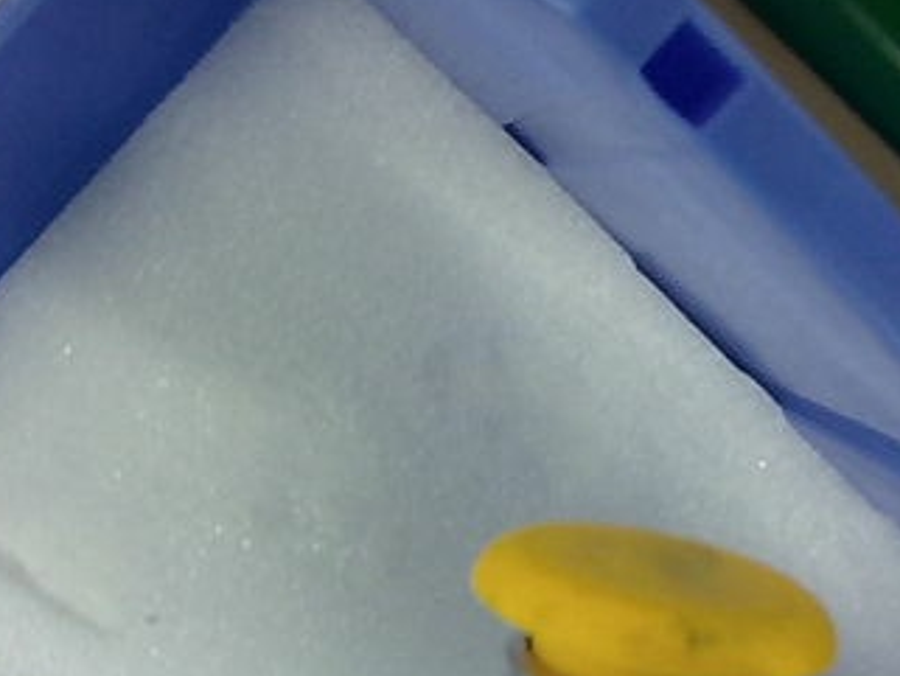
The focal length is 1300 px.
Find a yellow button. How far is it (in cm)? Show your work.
Pixel: (654, 626)
Edge pixels: (476, 584), (821, 670)
Apparent size = √((821 - 476)² + (670 - 584)²) = 356 px
Actual size ≈ 4.0 cm
Depth = focal length · actual size / apparent size = 1300 · 4.0 / 356 = 14.6 cm
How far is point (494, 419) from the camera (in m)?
0.268
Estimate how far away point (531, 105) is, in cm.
21.6
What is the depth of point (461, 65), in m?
0.236
